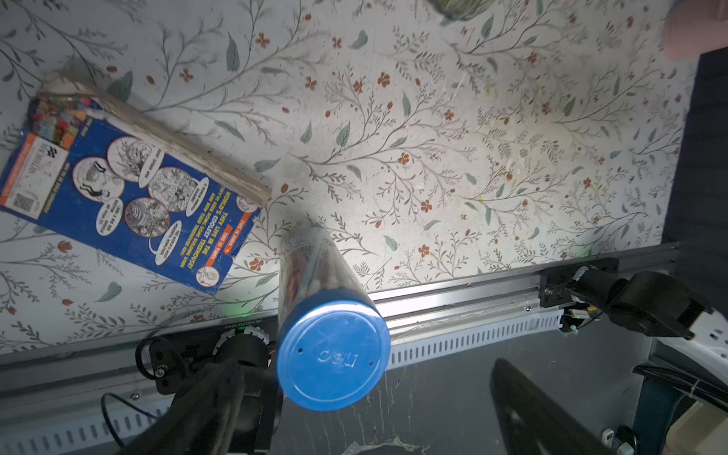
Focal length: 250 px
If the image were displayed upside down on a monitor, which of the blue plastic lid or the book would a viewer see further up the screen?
the blue plastic lid

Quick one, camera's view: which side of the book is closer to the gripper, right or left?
right

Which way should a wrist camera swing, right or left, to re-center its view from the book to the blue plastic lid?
right

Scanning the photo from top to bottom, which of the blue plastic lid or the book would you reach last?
the blue plastic lid

